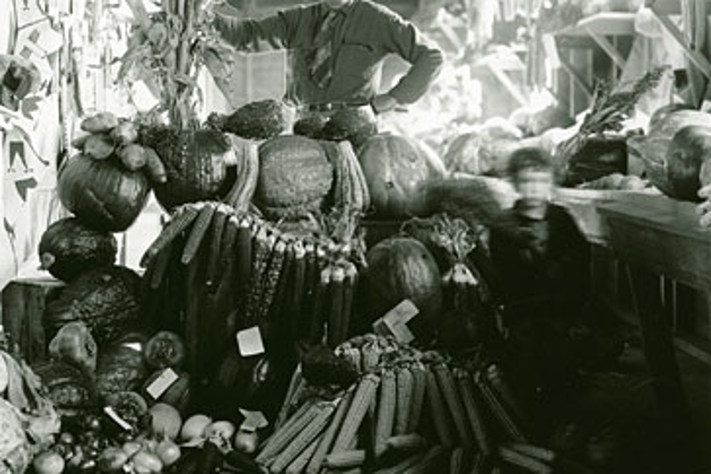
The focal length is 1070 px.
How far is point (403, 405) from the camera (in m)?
3.645
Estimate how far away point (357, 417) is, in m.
3.623
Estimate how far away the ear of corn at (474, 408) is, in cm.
361.3
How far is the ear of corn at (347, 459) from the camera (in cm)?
342.0
